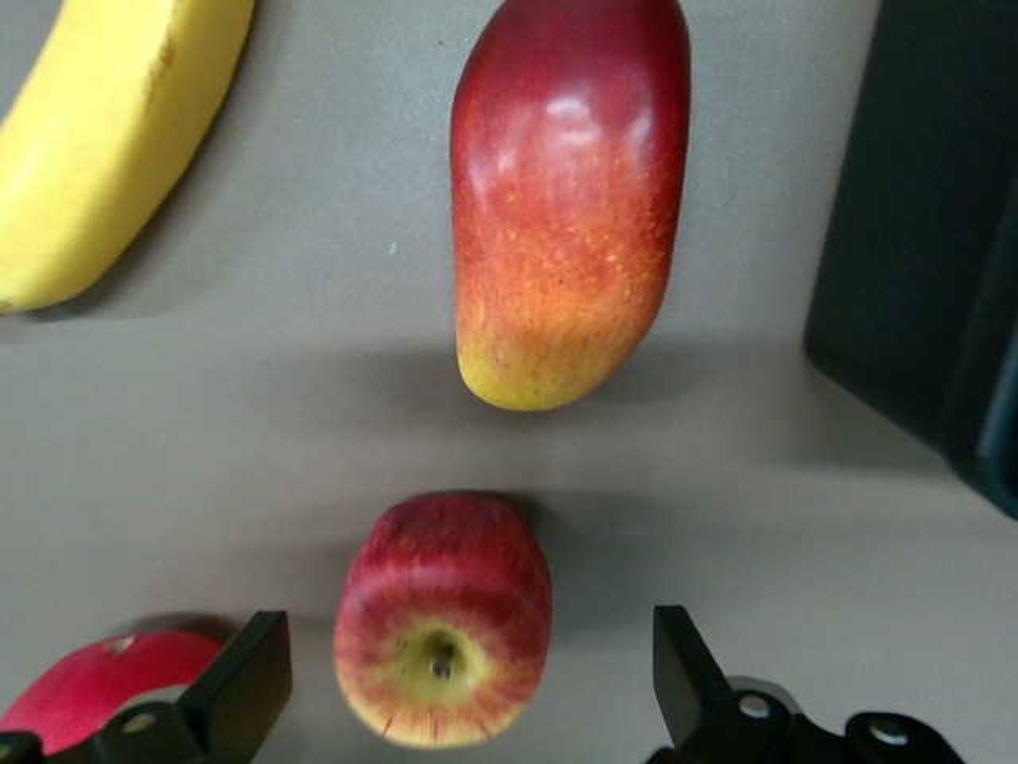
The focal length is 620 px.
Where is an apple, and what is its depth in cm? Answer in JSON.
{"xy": [442, 619], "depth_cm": 17.1}
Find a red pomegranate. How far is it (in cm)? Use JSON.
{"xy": [96, 677], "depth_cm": 19.7}
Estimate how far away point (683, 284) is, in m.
0.207
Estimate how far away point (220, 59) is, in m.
0.178
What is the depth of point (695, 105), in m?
0.194
